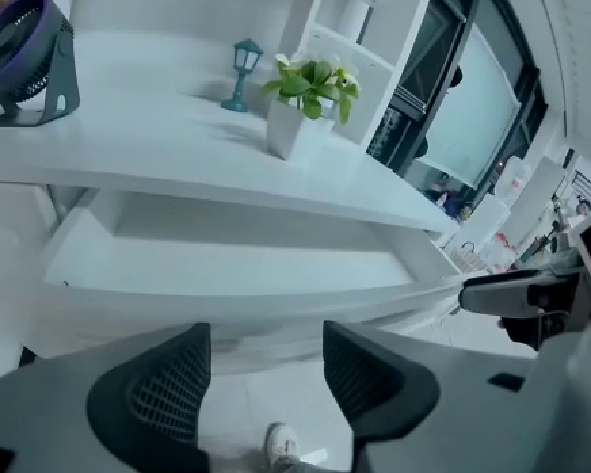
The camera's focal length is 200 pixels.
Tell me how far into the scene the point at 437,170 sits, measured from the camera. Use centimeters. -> 194 centimeters
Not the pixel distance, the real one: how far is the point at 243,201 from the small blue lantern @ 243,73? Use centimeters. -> 46 centimeters
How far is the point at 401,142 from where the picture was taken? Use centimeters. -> 142 centimeters
